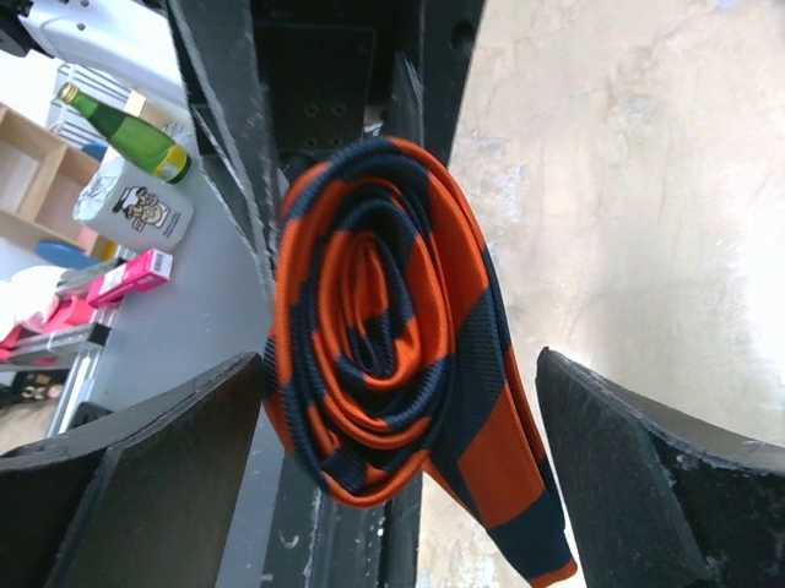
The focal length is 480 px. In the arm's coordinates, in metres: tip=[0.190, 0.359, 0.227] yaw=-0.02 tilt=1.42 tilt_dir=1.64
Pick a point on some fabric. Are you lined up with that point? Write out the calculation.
Fabric: at (390, 366)
Spot straight below the gripper: (397, 359)
Gap right in the image ≈ 0.008 m
Gap up in the image ≈ -0.011 m
Image right, in the arm's axes = (cos(yaw), sin(yaw)) = (cos(-0.02), sin(-0.02)) = (1.000, -0.020)
Image up, in the arm's axes = (-sin(yaw), cos(yaw)) = (0.020, 1.000)
Move = gap right · image right + gap up · image up = 0.008 · (1.000, -0.020) + (-0.011) · (0.020, 1.000) = (0.008, -0.011) m
New position = tip + move = (0.190, 0.359) + (0.008, -0.011) = (0.198, 0.348) m
Distance to move = √(0.008² + (-0.011)²) = 0.014 m
Lined up (within 0.02 m)? 0.014 < 0.02, so yes
